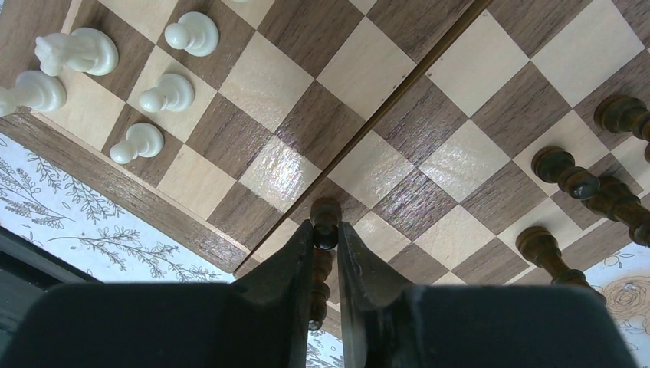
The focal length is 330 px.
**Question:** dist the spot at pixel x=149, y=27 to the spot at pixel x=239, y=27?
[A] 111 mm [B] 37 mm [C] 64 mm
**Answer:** [B]

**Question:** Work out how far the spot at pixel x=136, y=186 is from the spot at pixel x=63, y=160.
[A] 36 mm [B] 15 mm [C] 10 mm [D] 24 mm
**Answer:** [A]

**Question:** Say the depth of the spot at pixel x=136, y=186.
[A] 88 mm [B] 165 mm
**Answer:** [B]

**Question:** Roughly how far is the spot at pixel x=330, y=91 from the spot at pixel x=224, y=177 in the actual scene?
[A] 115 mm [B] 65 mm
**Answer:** [B]

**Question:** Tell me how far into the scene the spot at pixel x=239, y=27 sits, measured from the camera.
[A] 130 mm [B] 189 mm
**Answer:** [A]

